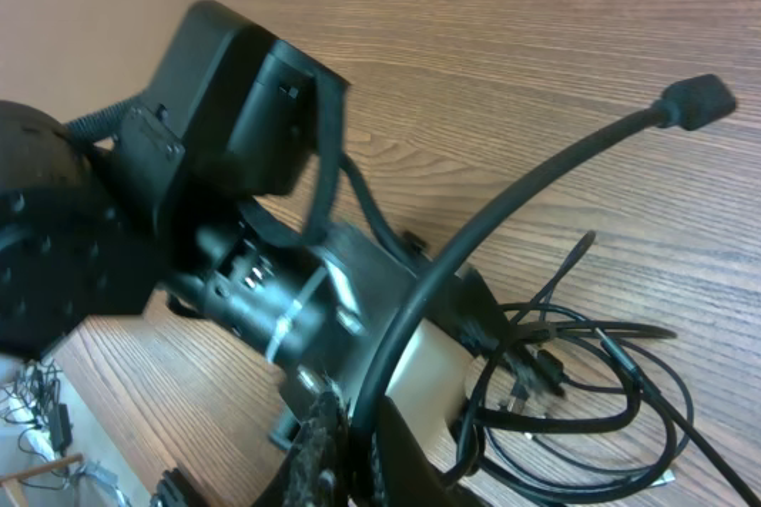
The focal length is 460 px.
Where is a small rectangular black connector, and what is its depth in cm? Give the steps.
Position in the image: (59, 415)
Endpoints: (57, 405), (63, 453)
Size in the image = √((63 − 57)² + (453 − 405)²) = 48 px
Actual size ≈ 24.1 cm
Depth = focal length × actual size / size in the image = 460 × 24.1 / 48 = 231.0 cm
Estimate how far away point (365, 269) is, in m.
0.188
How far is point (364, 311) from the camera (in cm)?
18.6
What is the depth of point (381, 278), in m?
0.187
